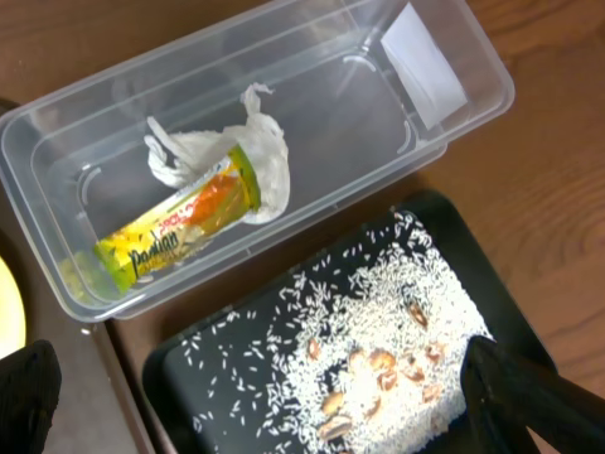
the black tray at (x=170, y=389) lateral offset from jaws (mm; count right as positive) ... -64
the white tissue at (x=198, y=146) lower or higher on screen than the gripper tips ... higher
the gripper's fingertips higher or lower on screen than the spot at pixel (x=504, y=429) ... higher
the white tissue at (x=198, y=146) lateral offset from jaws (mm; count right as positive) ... -43
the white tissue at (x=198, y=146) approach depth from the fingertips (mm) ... 243
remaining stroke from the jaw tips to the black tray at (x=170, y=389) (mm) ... 162
